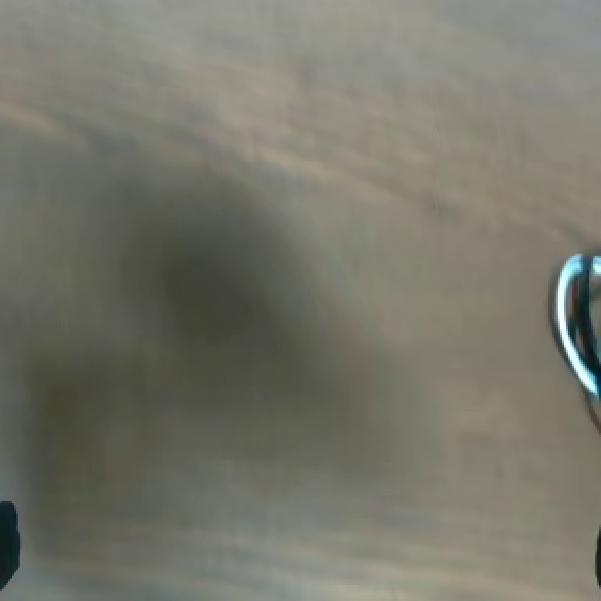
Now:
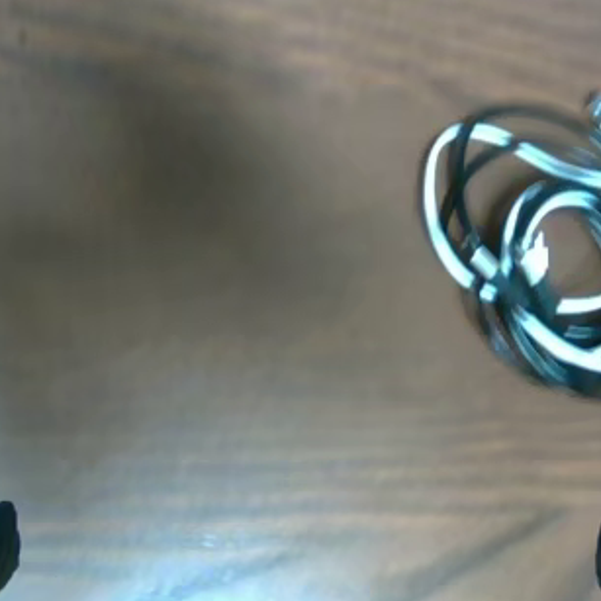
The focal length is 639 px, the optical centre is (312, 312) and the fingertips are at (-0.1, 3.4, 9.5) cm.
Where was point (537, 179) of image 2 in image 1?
out of view
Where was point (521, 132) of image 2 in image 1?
out of view
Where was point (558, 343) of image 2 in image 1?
out of view
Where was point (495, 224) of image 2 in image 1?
out of view
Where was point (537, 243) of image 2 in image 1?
out of view
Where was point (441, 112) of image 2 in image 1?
[566, 247]
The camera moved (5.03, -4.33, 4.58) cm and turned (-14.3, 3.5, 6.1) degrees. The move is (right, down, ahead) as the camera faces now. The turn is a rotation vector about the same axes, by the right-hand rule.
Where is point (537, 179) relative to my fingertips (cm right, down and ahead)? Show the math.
In image 1: out of view, so can't triangulate
Depth by eye ≈ 29.4 cm
Right of the camera = (x - centre x) × depth / focal length = (537 - 312) × 29.4 / 639 = 10.4 cm
Down from the camera = (y - centre y) × depth / focal length = (179 - 312) × 29.4 / 639 = -6.1 cm
Offset = (right, down, depth) - fingertips = (10.4, -6.1, 29.4) - (-0.1, 3.4, 9.5) = (10.5, -9.5, 19.9) cm
If I closed now, would that point be between the fingertips? no
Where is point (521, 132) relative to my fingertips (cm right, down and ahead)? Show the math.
In image 1: out of view, so can't triangulate
Depth by eye ≈ 29.5 cm
Right of the camera = (x - centre x) × depth / focal length = (521 - 312) × 29.5 / 639 = 9.6 cm
Down from the camera = (y - centre y) × depth / focal length = (132 - 312) × 29.5 / 639 = -8.3 cm
Offset = (right, down, depth) - fingertips = (9.6, -8.3, 29.5) - (-0.1, 3.4, 9.5) = (9.7, -11.7, 20.0) cm
If I closed now, would that point be between the fingertips? no
